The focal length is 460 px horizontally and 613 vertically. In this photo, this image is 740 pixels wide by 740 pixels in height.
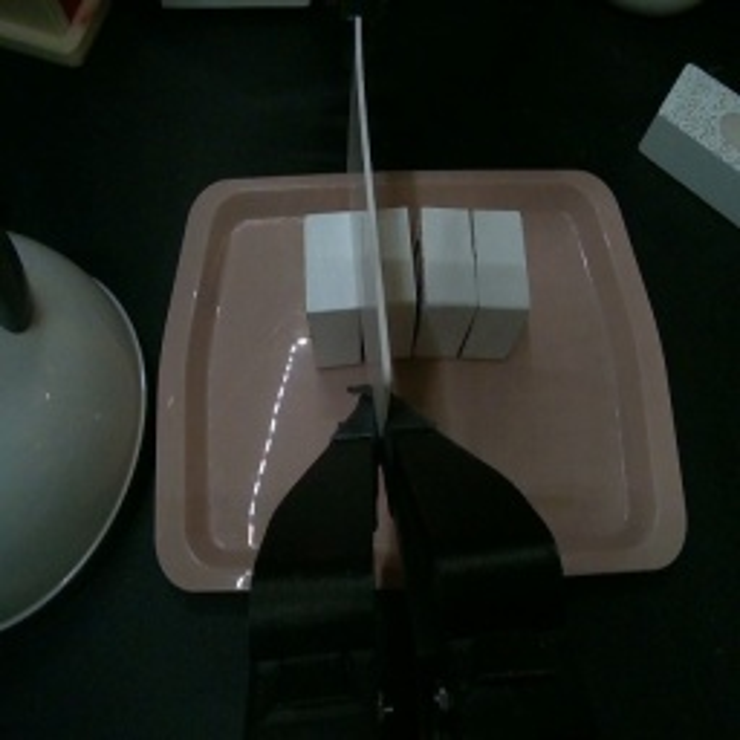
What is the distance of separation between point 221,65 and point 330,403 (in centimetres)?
16.5

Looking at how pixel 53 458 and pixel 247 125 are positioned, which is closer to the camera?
pixel 53 458

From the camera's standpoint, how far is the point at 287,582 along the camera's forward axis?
2.85 inches

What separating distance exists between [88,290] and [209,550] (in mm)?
95

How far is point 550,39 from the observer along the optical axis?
0.855 ft

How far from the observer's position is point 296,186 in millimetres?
221

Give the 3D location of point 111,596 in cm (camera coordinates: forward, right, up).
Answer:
(17.9, -10.3, -6.7)

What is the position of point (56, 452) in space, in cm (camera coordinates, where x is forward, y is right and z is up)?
(15.8, -11.1, -2.1)

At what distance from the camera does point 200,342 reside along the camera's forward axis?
203 mm

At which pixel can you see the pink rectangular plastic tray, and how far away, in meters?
[608,435], 0.197 meters

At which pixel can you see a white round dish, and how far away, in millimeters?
(53,435), 157 millimeters

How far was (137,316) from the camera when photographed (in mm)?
213

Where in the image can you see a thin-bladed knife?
[362, 174]

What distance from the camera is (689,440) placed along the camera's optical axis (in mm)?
199

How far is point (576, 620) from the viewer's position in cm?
17.9

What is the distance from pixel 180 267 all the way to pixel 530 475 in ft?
0.561

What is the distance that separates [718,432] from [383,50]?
22.3cm

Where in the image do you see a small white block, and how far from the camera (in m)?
(695, 131), 0.219 m

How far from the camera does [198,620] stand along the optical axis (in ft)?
0.581

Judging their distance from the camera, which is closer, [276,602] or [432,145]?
[276,602]
